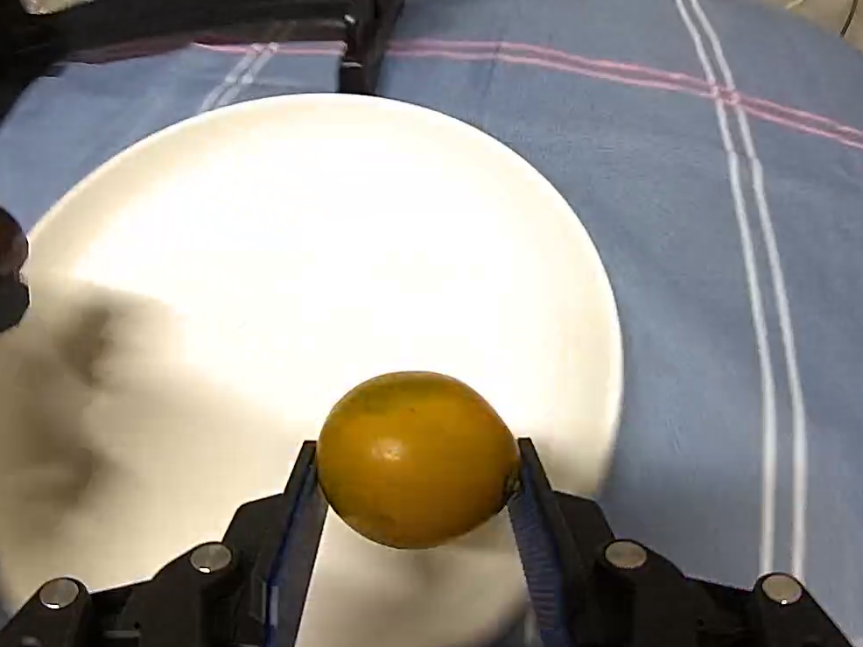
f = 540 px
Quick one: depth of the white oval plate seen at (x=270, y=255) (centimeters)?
About 22.3 centimeters
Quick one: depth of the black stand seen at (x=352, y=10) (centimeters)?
About 28.1 centimeters
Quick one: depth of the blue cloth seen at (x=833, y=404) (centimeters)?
About 16.5 centimeters
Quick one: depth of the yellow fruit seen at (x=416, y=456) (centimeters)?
About 10.1 centimeters
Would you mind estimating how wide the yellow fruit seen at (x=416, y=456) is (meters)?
About 0.039 meters
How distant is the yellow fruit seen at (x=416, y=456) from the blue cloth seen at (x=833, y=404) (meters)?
About 0.176 meters
